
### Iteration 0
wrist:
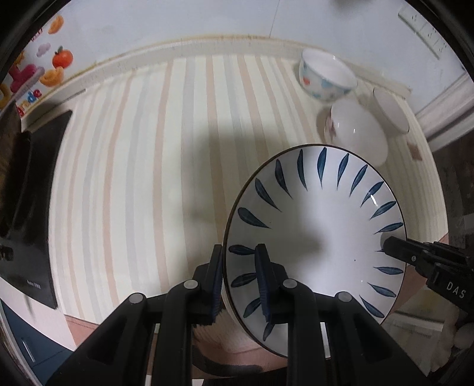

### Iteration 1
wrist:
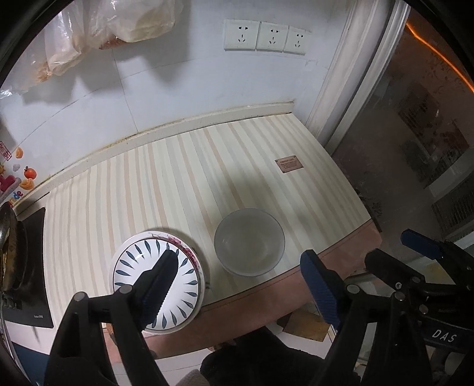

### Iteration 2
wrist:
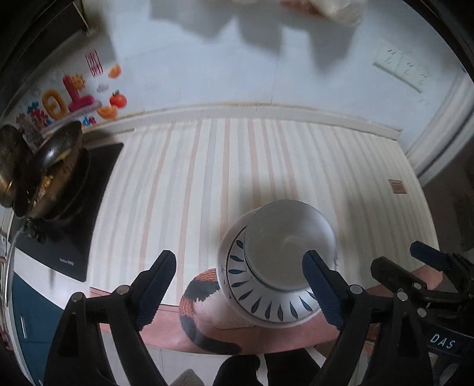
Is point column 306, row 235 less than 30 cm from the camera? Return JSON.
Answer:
{"value": true}
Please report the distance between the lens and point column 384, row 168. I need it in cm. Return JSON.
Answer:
{"value_cm": 45.3}
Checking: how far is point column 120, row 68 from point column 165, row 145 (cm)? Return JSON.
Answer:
{"value_cm": 28.2}
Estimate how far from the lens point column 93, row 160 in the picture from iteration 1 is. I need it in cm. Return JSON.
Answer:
{"value_cm": 43.0}
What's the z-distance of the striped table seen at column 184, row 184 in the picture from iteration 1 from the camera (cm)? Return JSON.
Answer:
{"value_cm": 44.4}
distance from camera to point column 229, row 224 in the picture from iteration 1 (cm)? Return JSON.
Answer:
{"value_cm": 30.3}
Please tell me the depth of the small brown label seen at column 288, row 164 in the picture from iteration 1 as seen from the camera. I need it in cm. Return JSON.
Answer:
{"value_cm": 51.1}
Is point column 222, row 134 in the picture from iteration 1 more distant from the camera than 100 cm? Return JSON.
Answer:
{"value": false}
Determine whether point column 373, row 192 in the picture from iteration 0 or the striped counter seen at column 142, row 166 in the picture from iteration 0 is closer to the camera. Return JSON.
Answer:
{"value": "point column 373, row 192 in the picture from iteration 0"}
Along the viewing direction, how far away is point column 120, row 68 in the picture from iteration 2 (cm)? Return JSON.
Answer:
{"value_cm": 31.4}
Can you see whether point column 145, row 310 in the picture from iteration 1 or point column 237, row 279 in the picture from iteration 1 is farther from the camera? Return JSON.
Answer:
{"value": "point column 237, row 279 in the picture from iteration 1"}
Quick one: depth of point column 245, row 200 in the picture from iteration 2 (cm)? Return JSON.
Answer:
{"value_cm": 38.0}
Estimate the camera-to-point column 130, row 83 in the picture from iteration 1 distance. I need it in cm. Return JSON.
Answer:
{"value_cm": 32.4}
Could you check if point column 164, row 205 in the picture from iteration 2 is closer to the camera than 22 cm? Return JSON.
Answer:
{"value": false}
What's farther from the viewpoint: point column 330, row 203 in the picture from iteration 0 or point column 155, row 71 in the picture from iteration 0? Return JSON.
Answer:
{"value": "point column 155, row 71 in the picture from iteration 0"}
